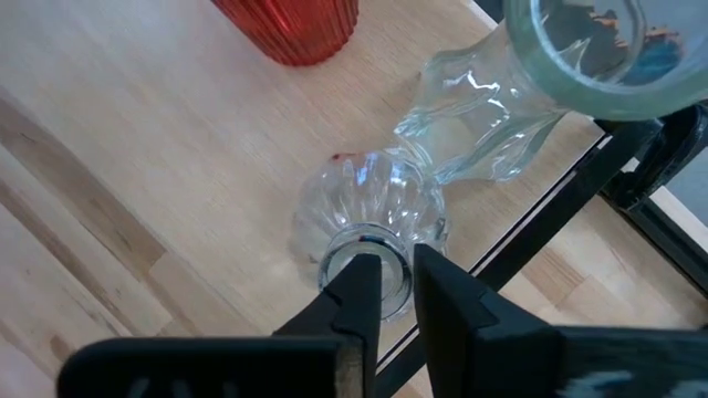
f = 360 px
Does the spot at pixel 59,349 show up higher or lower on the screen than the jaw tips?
Lower.
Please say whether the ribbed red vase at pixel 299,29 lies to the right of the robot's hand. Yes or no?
No.
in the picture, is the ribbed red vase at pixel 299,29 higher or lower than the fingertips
Higher.
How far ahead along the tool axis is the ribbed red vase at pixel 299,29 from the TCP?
Approximately 2.1 inches.
